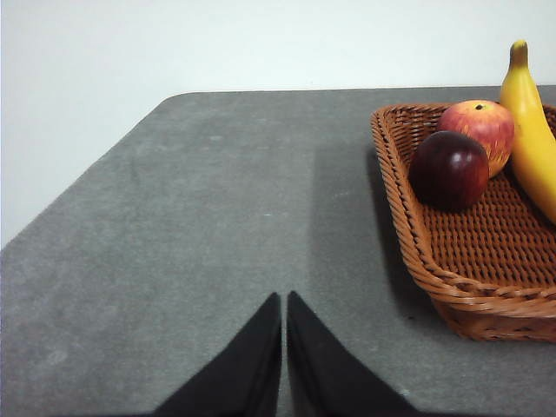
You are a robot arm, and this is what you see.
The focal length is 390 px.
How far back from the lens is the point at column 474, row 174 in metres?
approximately 0.317m
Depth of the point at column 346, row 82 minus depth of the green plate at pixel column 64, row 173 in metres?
not in view
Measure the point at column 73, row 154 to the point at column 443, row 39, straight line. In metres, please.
approximately 0.711m
